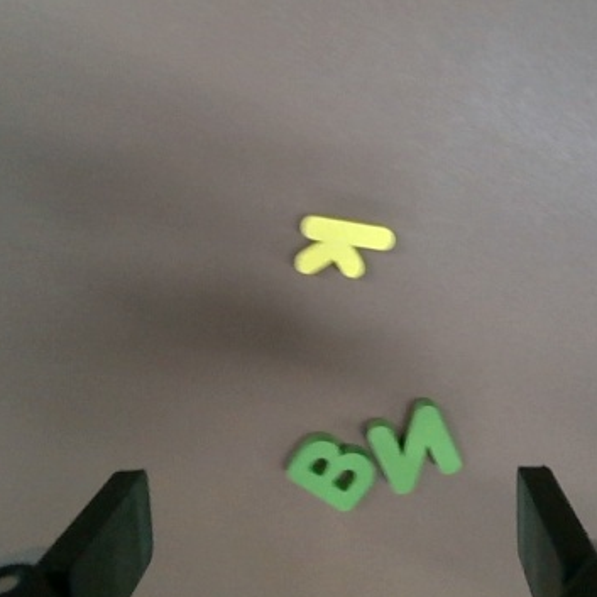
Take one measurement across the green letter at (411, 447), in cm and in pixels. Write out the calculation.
Physical span ~ 2.9 cm
Edges: (381, 462), (446, 431)
Apparent span = sqrt((446 - 381)**2 + (462 - 431)**2) = 72 px
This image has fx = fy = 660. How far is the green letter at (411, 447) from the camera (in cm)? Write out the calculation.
Depth = focal length * physical span / apparent span = 660 * 2.9 / 72 = 26.6 cm
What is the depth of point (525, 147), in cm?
24.8
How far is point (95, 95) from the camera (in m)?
0.237
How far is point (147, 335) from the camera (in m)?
0.254
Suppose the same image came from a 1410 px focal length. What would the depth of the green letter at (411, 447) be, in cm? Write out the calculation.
Depth = focal length * physical span / apparent span = 1410 * 2.9 / 72 = 56.8 cm
